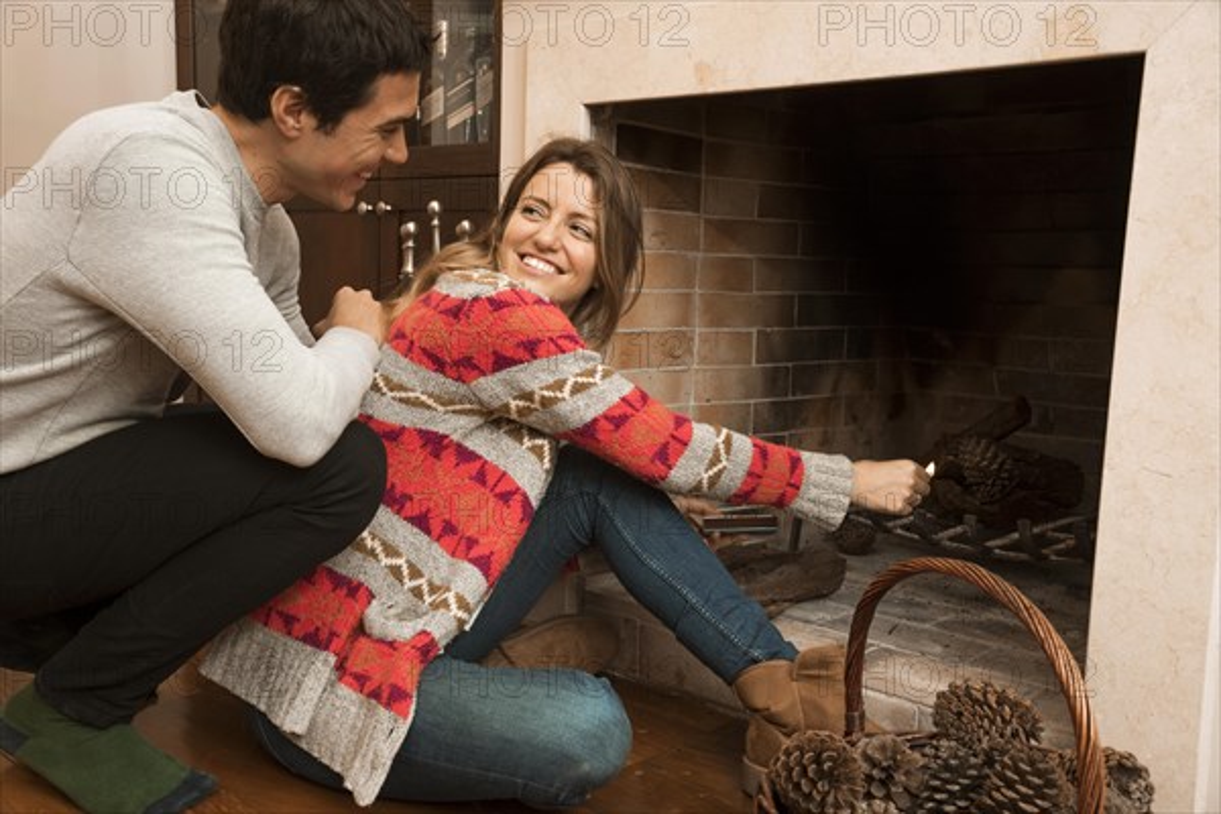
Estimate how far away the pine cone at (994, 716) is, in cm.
117.1
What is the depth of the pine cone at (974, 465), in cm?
181.3
